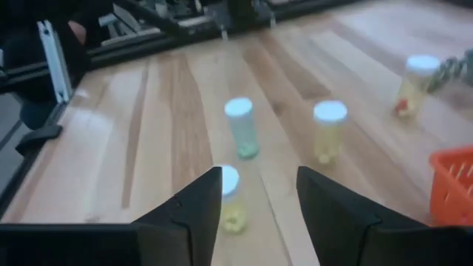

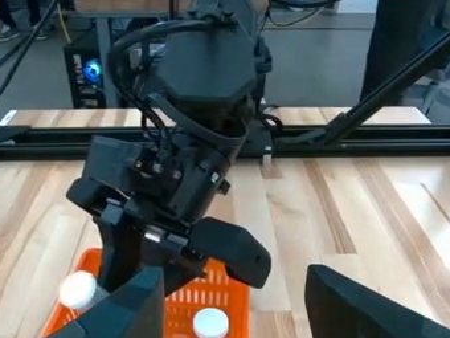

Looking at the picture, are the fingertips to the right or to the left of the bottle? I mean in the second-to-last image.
left

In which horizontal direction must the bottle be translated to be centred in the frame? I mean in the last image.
right

